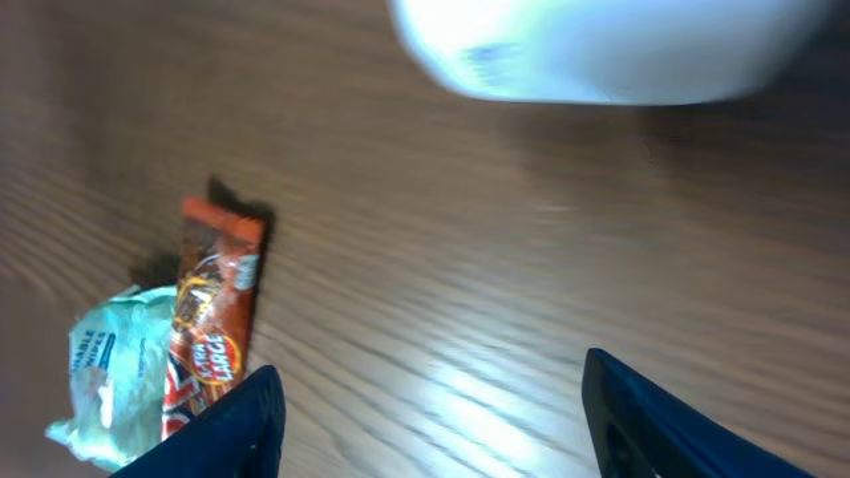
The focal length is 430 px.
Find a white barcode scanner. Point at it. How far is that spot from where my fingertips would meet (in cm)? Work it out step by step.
Where the fingertips would meet: at (420, 395), depth ~ 9.5 cm
White barcode scanner: at (620, 52), depth ~ 10.7 cm
Ahead = object depth - fingertip depth = 10.7 - 9.5 = 1.2 cm
Right of the fingertips ~ 5.0 cm
Down from the fingertips ~ -8.1 cm
Straight-line distance = sqrt(ahead**2 + right**2 + down**2) = sqrt(1.2**2 + 5.0**2 + (-8.1)**2) = 9.6 cm
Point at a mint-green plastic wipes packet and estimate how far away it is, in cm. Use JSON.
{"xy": [122, 332], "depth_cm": 22.6}
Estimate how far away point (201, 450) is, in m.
0.060
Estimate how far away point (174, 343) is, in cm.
21.2
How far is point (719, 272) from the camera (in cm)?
14.0
